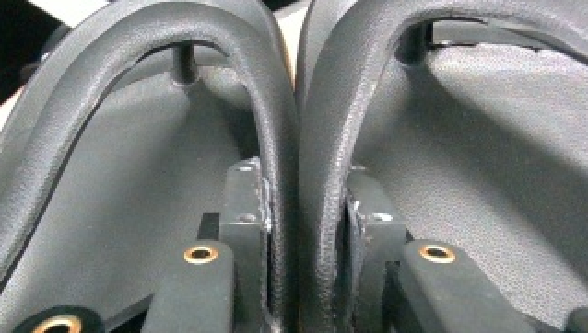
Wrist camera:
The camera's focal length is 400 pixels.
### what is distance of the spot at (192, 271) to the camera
I'd say 64 mm.

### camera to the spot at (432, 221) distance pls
It's roughly 111 mm from the lens.

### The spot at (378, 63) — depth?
Its depth is about 89 mm.

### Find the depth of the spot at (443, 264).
Roughly 69 mm.

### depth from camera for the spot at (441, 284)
It's roughly 64 mm from the lens.

